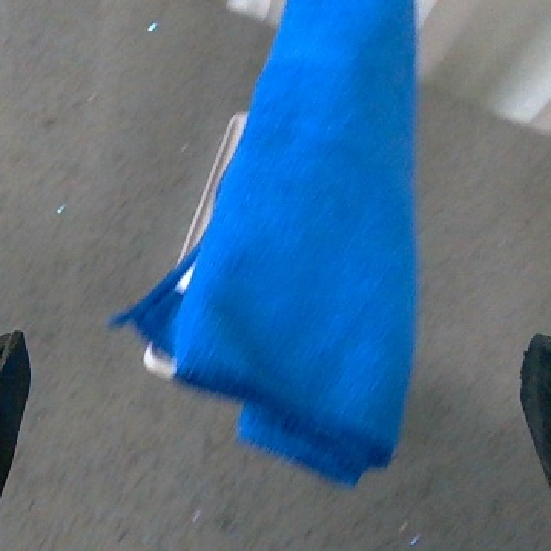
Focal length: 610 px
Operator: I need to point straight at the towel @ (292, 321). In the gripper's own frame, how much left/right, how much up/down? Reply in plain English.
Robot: The in-plane displacement from the gripper axis to the towel @ (292, 321) amounts to 1.1 inches to the right and 4.2 inches down.
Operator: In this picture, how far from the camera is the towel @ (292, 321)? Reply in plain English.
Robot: In camera coordinates, the towel @ (292, 321) has a depth of 11.0 inches.
